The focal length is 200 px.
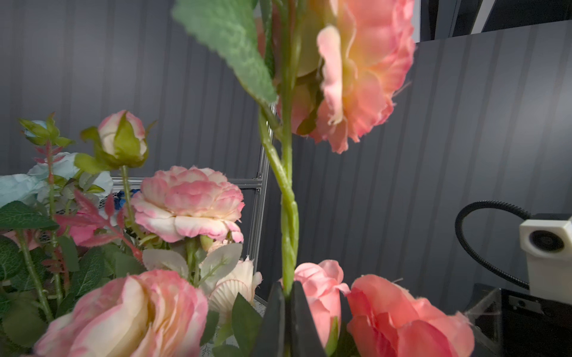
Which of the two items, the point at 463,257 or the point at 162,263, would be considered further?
the point at 463,257

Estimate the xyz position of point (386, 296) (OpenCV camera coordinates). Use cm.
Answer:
(6.7, 7.3, 13.4)

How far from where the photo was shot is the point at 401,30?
6.4 cm

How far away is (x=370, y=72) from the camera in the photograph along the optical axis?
6.9cm

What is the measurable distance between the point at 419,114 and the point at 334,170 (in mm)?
291

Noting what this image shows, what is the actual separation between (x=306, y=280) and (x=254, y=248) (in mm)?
811

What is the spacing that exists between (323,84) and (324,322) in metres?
0.143

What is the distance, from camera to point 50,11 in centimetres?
35.0

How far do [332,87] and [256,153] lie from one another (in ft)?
2.640

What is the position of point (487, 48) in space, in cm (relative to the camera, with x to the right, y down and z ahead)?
(50.2, -30.5, 49.8)

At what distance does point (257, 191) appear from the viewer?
88.0cm

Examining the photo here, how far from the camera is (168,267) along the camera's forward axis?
0.117 m

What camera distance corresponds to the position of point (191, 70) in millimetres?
566

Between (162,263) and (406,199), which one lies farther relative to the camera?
(406,199)

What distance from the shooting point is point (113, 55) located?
42.7cm

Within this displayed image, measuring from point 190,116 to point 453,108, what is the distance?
72.9cm

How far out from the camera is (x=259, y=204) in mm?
886

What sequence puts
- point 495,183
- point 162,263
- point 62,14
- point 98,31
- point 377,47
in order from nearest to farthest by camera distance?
point 377,47 < point 162,263 < point 62,14 < point 98,31 < point 495,183

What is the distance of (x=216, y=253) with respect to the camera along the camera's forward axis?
131 millimetres

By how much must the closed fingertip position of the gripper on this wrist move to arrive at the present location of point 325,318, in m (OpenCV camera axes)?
(0.028, 0.040, 0.045)

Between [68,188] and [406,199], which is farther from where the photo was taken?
[406,199]

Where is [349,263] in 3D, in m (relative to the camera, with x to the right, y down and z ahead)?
(0.215, 0.273, 0.689)

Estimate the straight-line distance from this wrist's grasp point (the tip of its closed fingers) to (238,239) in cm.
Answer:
6.3

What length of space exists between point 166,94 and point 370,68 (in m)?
0.594

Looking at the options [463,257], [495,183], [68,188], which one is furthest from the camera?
[463,257]

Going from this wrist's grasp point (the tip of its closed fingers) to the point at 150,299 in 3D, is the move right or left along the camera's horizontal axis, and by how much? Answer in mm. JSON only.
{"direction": "left", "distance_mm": 67}

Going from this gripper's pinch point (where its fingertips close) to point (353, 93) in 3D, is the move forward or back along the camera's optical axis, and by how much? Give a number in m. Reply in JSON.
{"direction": "back", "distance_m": 0.022}
